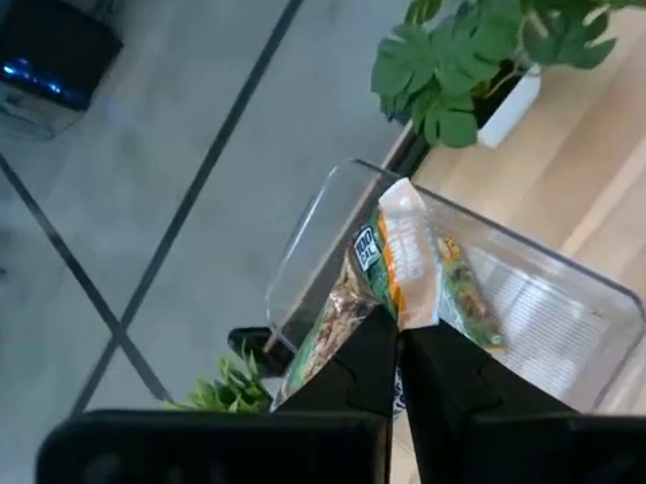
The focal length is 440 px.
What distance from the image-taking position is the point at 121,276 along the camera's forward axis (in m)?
1.892

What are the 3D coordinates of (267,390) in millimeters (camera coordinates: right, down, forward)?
(-48, 129, 377)

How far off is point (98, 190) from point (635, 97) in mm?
2180

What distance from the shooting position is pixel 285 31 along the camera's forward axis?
158.2cm

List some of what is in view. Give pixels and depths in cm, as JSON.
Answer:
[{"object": "green-and-orange bar", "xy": [409, 269], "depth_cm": 9.6}]

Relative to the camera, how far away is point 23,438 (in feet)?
7.027

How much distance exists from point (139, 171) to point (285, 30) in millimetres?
881

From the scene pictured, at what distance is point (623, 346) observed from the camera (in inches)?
12.07

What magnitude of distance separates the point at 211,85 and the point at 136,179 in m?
0.542

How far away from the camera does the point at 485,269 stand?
1.199 ft

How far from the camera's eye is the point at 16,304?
2.342 metres

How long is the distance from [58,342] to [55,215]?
63.8 cm

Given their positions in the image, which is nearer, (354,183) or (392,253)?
(392,253)

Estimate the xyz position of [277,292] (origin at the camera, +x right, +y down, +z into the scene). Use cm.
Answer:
(-4.7, 5.3, 46.2)

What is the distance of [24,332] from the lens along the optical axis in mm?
2266

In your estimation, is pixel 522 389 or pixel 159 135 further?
pixel 159 135

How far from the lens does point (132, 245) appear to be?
6.177ft

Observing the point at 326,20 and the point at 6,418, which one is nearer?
the point at 326,20
